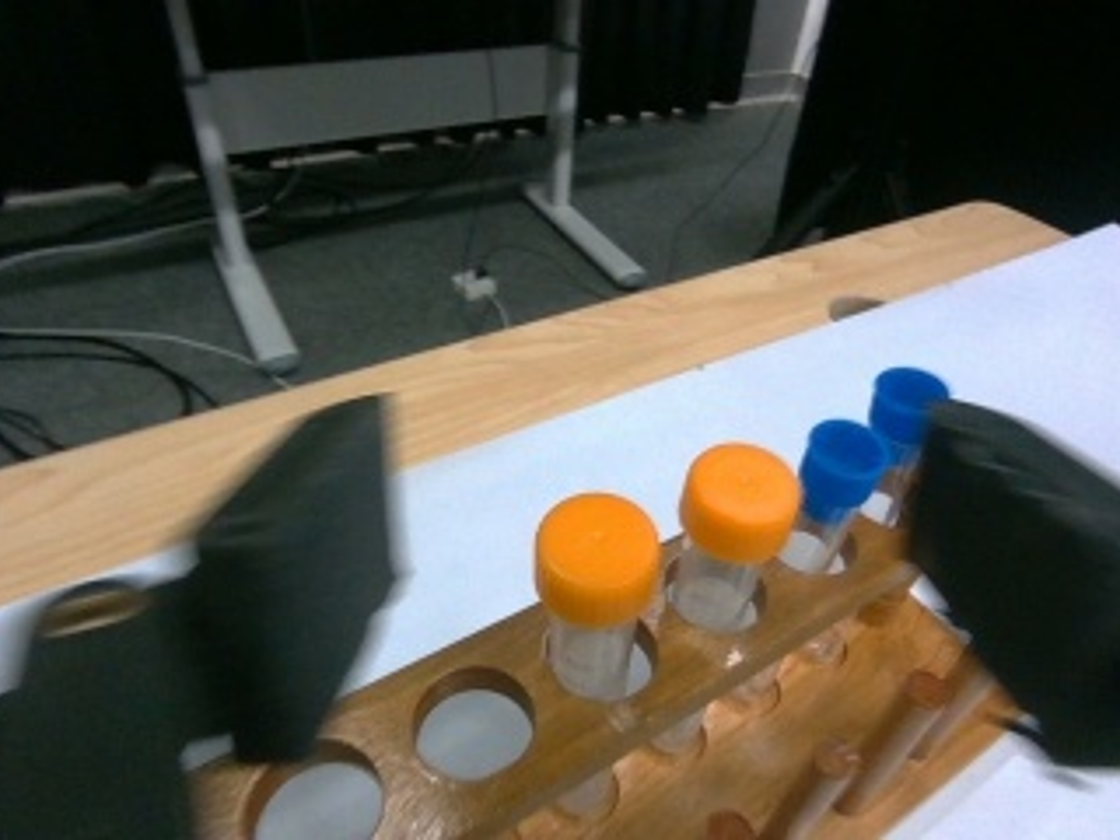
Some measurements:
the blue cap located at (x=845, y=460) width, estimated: 1.4 centimetres
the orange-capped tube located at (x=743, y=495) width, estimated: 1.8 centimetres
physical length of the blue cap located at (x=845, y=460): 2.0 centimetres
